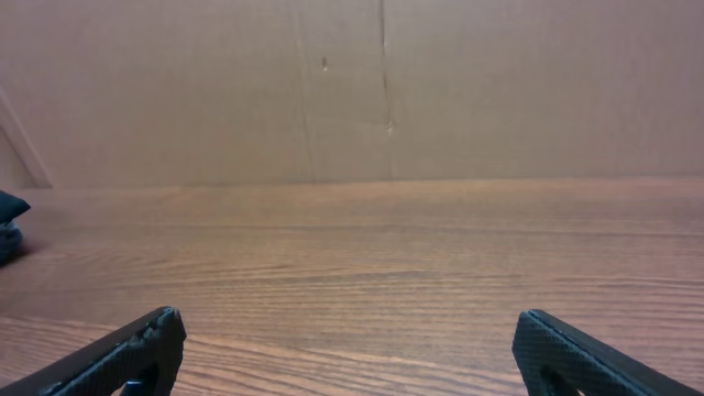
Q1. The brown cardboard wall near (x=385, y=88) is how far from the camera? Reply in plain English.
A1. About 0.585 m from the camera.

Q2. what is distance of the spot at (x=347, y=306) to the camera
Reply in plain English.
A2. About 0.369 m from the camera.

Q3. For the spot at (x=492, y=123) and the spot at (x=453, y=279), which is farther from the camera? Reply in plain English.
A3. I think the spot at (x=492, y=123).

Q4. Who's farther from the camera here, the spot at (x=443, y=362) or the spot at (x=189, y=94)? Reply in plain English.
A4. That's the spot at (x=189, y=94).

Q5. in the picture how much farther away the spot at (x=585, y=106) is than the spot at (x=617, y=372)
Reply in plain English.
A5. 0.468 m behind.

